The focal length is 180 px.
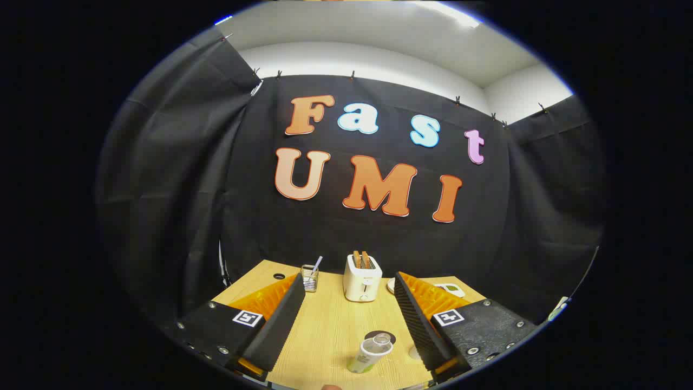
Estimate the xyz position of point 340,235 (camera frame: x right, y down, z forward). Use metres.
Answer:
(-0.052, 0.188, 0.844)

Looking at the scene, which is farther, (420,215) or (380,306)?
(420,215)

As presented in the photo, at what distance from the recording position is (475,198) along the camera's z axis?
2.973ft

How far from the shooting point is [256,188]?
2.767ft

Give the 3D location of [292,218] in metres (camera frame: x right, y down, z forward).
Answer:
(-0.291, 0.091, 0.848)

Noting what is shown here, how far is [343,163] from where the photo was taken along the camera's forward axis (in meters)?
0.85

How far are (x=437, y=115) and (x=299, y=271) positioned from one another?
4.223 ft

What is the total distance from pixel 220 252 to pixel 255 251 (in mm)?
230

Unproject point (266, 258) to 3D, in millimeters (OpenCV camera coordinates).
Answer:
(-465, 358, 856)

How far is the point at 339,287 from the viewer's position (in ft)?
2.05

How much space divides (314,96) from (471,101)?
1.29 meters

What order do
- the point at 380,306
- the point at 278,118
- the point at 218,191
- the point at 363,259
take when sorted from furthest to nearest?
the point at 278,118 > the point at 218,191 > the point at 363,259 > the point at 380,306

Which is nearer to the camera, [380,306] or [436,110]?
[380,306]

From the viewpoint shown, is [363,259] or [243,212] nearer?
[363,259]

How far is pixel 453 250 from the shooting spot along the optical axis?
34.80 inches

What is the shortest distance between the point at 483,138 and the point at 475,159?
0.26m

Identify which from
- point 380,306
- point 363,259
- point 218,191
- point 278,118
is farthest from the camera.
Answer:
point 278,118

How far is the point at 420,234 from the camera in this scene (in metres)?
0.86

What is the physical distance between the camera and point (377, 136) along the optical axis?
2.886 ft

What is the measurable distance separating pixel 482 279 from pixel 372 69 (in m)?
1.94

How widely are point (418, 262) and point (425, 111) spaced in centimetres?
103.9

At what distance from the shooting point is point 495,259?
90.1cm

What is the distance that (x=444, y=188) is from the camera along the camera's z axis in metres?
0.89
